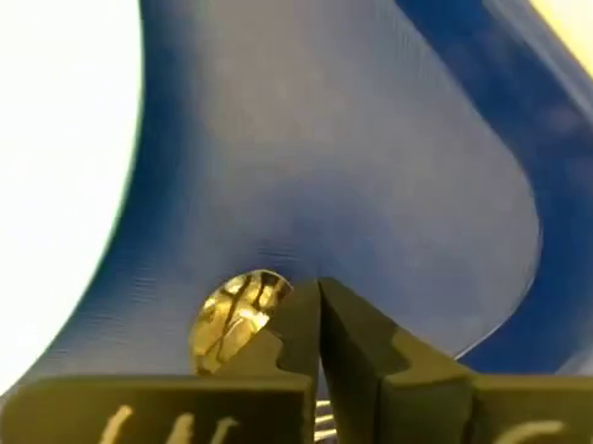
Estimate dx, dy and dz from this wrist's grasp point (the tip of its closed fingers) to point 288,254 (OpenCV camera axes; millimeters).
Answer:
(-8, -8, 30)

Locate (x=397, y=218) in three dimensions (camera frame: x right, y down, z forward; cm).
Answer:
(3.4, -0.1, 13.7)

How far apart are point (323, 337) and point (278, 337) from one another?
2.3cm

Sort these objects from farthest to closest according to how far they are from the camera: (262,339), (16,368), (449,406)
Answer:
1. (16,368)
2. (262,339)
3. (449,406)

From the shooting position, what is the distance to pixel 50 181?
0.443 feet

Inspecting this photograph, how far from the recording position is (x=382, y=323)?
0.075 meters

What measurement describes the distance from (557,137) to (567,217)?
2.6cm

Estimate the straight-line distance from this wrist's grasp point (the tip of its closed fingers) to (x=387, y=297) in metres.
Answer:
0.040

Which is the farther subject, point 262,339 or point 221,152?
point 221,152

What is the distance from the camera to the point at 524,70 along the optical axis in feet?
0.380

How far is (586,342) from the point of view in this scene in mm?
123

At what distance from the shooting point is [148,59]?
0.138 metres

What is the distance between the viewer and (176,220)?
14.1 cm

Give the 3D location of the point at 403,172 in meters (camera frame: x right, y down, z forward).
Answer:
(0.036, -0.017, 0.136)

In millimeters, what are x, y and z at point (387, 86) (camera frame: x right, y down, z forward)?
(30, -45, 135)

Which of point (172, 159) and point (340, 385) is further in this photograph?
point (172, 159)

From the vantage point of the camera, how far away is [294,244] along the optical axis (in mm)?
139

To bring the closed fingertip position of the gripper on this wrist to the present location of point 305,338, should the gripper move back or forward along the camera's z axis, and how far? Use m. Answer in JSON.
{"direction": "back", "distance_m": 0.041}

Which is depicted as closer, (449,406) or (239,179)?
(449,406)

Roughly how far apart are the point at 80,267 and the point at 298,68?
0.307 feet

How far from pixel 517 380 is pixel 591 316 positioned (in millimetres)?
111

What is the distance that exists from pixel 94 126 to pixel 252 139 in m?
0.053

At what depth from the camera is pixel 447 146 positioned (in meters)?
0.135

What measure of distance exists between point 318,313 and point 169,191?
83mm

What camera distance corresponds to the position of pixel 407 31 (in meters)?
0.133

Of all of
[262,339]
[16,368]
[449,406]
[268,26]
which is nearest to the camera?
[449,406]

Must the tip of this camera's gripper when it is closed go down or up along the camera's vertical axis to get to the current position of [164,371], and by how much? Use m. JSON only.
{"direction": "down", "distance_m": 0.037}
